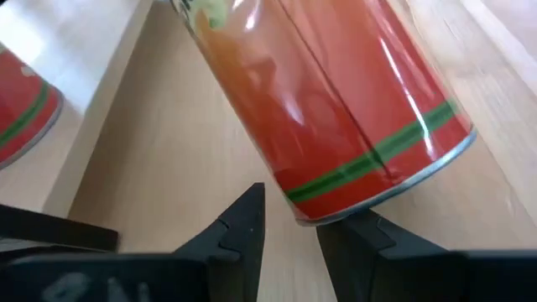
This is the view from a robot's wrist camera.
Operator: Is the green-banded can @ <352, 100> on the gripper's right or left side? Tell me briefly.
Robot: The side of the gripper that the green-banded can @ <352, 100> is on is the right.
